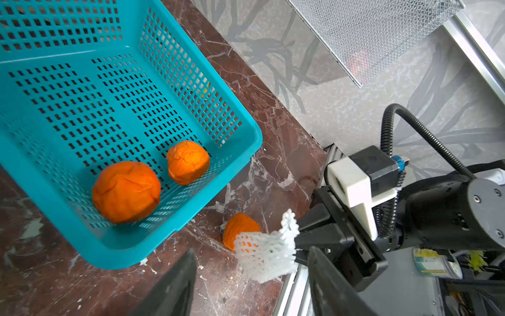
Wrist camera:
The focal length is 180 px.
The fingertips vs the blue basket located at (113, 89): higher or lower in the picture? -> Lower.
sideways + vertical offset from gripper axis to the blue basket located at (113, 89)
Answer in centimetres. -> Left by 24.0 cm; up by 4.8 cm.
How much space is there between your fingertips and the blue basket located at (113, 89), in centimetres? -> 35.9 cm.
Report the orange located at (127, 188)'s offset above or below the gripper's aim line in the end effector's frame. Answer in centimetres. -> Down by 3.4 cm.
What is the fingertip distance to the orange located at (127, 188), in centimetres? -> 18.1 cm.
